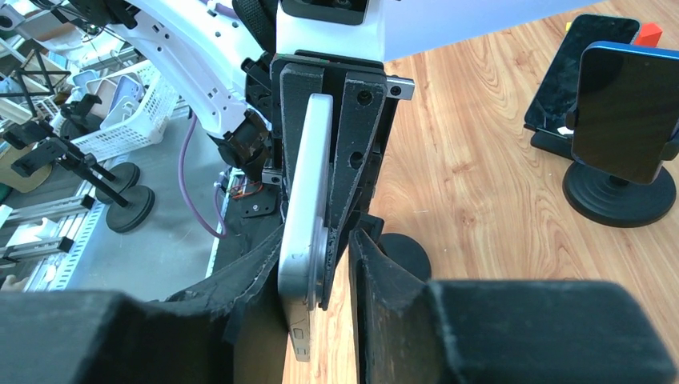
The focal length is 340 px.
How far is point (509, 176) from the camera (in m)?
0.499
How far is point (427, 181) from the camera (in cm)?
54.1
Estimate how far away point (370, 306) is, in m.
0.067
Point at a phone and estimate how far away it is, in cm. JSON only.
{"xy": [308, 185], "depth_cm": 9.7}
